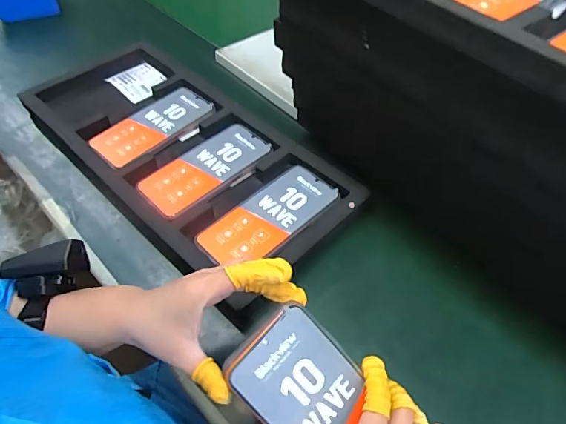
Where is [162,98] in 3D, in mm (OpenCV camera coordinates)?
(-183, -172, 625)

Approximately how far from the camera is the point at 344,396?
1.032 ft

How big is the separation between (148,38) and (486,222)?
644 millimetres

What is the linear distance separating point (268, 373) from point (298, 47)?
1.147 ft

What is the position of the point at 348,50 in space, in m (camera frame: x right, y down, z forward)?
(0.064, -0.158, 0.405)

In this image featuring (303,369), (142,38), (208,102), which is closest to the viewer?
(303,369)

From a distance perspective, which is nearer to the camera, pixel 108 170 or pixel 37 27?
pixel 108 170

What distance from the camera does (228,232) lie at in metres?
0.472

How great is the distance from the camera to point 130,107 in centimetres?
62.3

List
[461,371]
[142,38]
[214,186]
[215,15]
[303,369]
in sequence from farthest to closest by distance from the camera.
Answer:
[215,15] > [142,38] > [214,186] > [461,371] > [303,369]

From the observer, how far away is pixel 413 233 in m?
0.470

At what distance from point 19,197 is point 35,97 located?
15.24 inches

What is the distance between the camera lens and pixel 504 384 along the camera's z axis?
0.394 metres

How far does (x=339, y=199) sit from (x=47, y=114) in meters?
0.418

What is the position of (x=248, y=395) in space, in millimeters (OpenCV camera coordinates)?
(-25, 129, 290)

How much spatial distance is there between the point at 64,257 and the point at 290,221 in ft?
0.772

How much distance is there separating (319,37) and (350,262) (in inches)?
9.52

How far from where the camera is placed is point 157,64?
0.674 m

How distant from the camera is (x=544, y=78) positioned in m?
0.264

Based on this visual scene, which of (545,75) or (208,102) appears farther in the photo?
(208,102)

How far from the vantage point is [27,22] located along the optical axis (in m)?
0.797

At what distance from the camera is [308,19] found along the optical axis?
1.397 ft

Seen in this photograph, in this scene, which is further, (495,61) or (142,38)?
(142,38)
